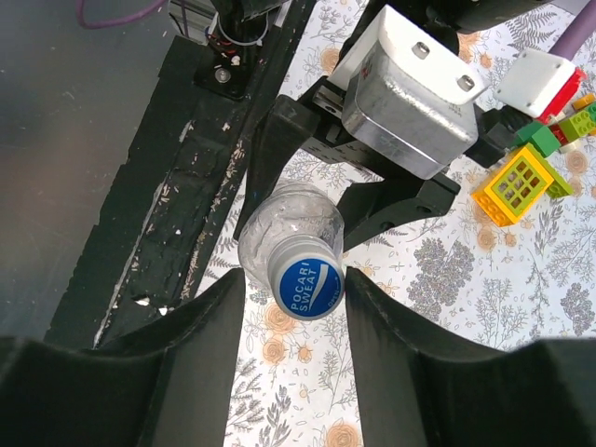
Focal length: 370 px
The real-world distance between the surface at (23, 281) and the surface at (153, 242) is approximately 14.9 cm.
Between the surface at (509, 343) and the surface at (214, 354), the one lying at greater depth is the surface at (509, 343).
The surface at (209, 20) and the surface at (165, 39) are 6.5 cm apart.
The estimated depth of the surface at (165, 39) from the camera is 47.9 cm.
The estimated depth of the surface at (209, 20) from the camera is 48.9 cm.
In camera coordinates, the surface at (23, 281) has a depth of 41.8 cm.
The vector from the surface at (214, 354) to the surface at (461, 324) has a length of 47.9 cm.
